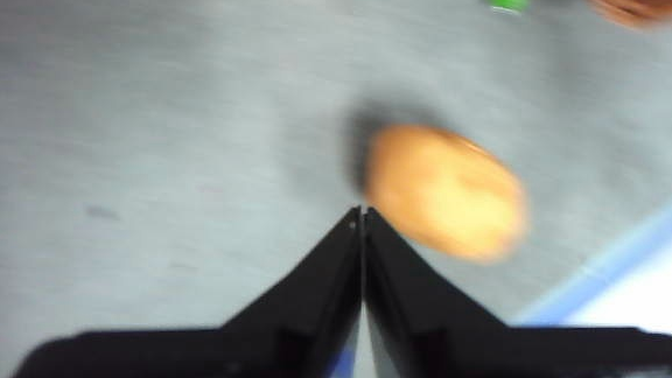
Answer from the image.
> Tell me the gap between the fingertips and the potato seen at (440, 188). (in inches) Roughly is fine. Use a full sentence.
Measured at the fingertips, my distance to the potato seen at (440, 188) is 4 in.
